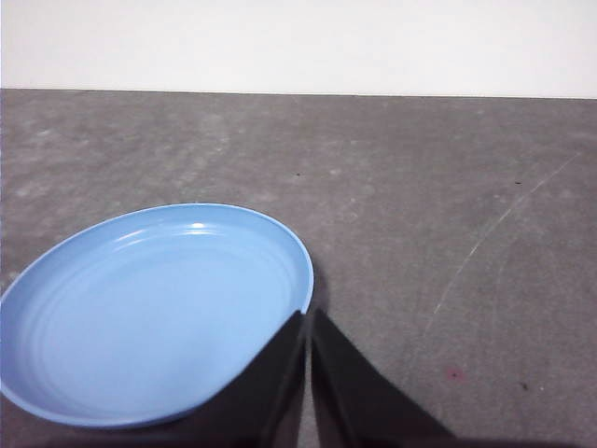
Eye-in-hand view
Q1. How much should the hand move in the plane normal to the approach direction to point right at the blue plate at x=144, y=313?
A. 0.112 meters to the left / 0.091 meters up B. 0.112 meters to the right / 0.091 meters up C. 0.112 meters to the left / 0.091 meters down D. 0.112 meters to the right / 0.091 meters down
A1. C

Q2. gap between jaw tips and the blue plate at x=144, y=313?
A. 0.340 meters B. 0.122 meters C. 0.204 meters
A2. C

